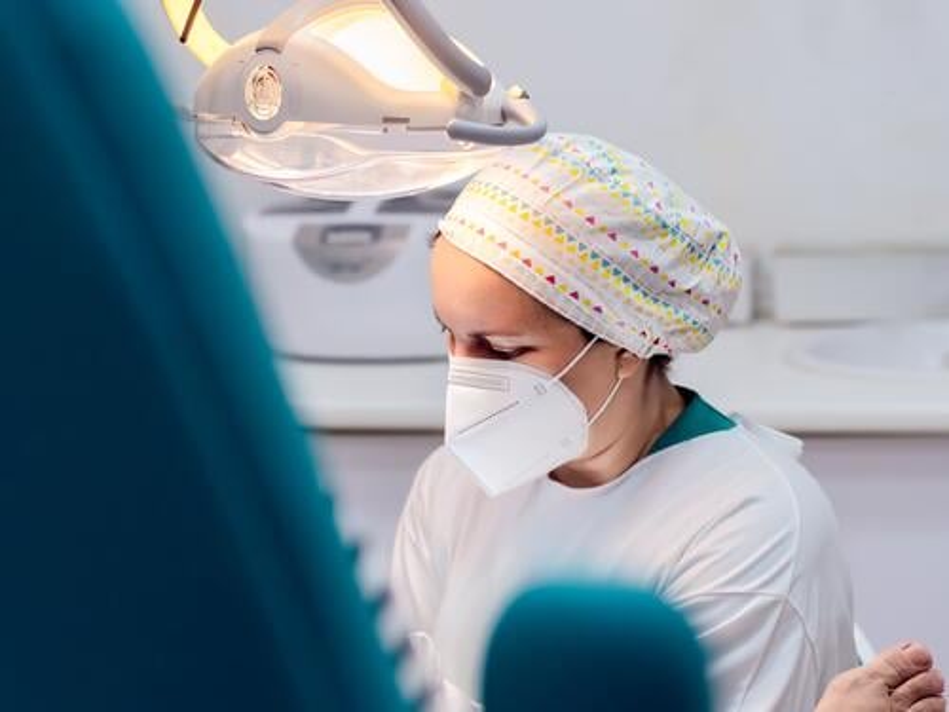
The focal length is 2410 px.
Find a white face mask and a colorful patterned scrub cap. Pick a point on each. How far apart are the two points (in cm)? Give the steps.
White face mask: at (515, 420), depth ≈ 207.2 cm
Colorful patterned scrub cap: at (602, 242), depth ≈ 199.1 cm
Offset in the image plane ≈ 16.6 cm
Depth offset = 207.2 - 199.1 = 8.1 cm
Straight-line distance = sqrt(offset in the image plane^2 + depth offset^2) = sqrt(16.6^2 + 8.1^2) = 18.5 cm
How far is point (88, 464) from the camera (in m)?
0.898
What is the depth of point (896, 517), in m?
2.562
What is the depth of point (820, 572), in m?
1.965
